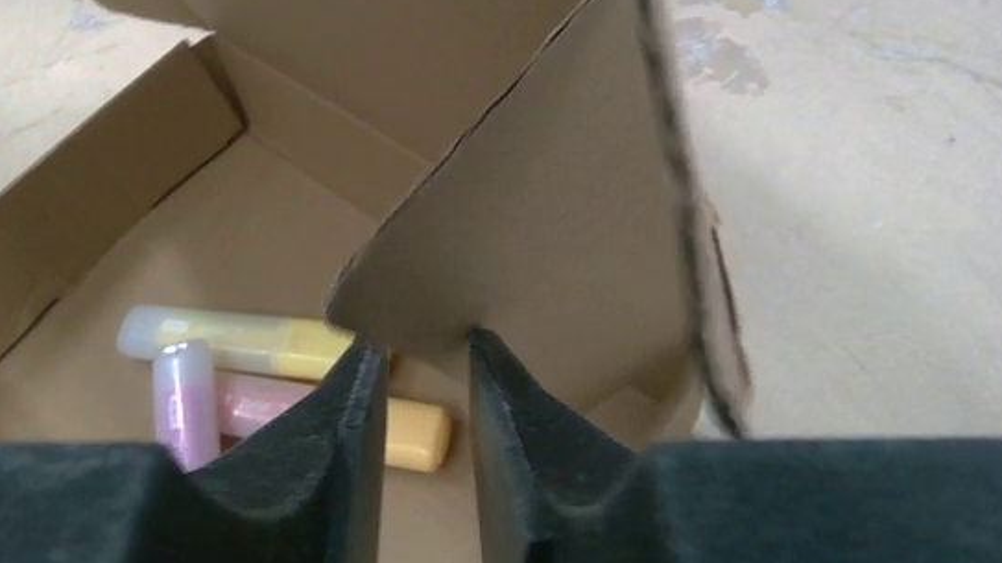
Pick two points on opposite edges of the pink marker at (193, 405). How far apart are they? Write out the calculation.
Physical size ≈ 2.3 cm
Edges: (156, 407), (215, 404)
Apparent size = √((215 − 156)² + (407 − 404)²) = 59 px
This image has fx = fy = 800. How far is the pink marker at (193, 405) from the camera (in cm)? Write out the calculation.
Depth = focal length × physical size ÷ apparent size = 800 × 2.3 ÷ 59 = 31.2 cm
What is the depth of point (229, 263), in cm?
36.3
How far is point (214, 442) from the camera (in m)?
0.298
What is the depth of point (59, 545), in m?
0.031
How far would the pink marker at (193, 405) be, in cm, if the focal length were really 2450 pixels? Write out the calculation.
Depth = focal length × physical size ÷ apparent size = 2450 × 2.3 ÷ 59 = 95.5 cm
